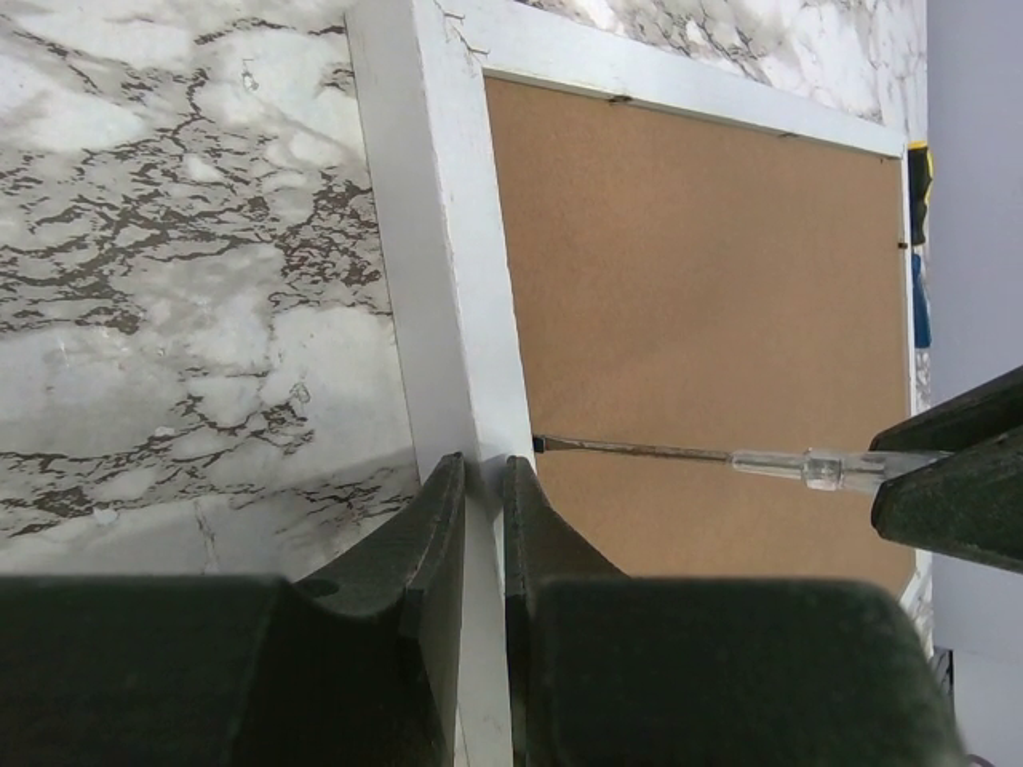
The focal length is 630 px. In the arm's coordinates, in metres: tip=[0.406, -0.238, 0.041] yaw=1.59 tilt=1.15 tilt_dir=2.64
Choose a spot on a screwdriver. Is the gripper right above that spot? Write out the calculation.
Screwdriver: pixel (822, 470)
Where the gripper would land: (488, 470)
Offset right in the image ≈ 0.040 m
Offset up in the image ≈ 0.001 m
Image right, in the arm's axes = (cos(yaw), sin(yaw)) = (cos(1.59), sin(1.59)) = (-0.019, 1.000)
Image up, in the arm's axes = (-sin(yaw), cos(yaw)) = (-1.000, -0.019)
Move = offset right × image right + offset up × image up = 0.040 × (-0.019, 1.000) + 0.001 × (-1.000, -0.019) = (-0.002, 0.040) m
Goal = tip + move = (0.406, -0.238) + (-0.002, 0.040) = (0.404, -0.198) m
Distance to move = √((-0.002)² + 0.040²) = 0.040 m
Lined up (within 0.02 m)? 0.040 ≥ 0.02, so no
